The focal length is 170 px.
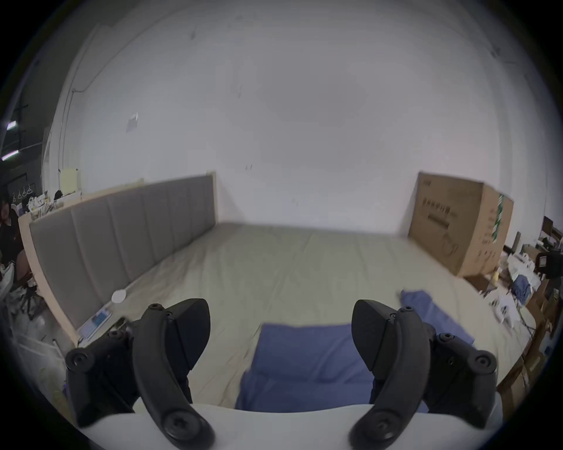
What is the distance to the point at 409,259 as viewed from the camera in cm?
71.3

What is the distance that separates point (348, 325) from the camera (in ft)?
1.261

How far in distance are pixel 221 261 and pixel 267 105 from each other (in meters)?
1.006

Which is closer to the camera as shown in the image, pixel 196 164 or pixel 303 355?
pixel 303 355

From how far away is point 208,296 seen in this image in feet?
1.554

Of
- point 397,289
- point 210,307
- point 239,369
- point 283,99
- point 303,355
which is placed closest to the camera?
point 239,369

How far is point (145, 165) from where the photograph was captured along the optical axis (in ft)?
3.822

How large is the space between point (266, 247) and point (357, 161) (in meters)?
0.794

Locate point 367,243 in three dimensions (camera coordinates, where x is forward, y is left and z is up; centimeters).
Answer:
(91.6, -51.3, -10.4)

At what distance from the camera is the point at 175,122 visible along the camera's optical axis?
3.351 feet

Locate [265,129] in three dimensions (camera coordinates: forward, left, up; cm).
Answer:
(98.8, 10.7, 64.4)

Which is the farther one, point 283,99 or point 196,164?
point 196,164

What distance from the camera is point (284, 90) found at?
87.3 cm

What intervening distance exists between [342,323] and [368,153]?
3.327 ft

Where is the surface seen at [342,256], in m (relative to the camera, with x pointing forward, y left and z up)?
(0.762, -0.294, -0.149)

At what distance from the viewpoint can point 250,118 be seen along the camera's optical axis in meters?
0.972

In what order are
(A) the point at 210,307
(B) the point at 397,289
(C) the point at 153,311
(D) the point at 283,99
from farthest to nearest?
(D) the point at 283,99, (B) the point at 397,289, (A) the point at 210,307, (C) the point at 153,311

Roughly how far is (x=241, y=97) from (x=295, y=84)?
0.383m

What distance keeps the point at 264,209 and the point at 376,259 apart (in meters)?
0.785

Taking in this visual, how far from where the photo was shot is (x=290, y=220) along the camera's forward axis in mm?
1167

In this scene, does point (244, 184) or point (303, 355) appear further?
point (244, 184)

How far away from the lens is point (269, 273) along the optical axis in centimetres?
62.6

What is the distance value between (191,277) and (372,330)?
2.094 feet
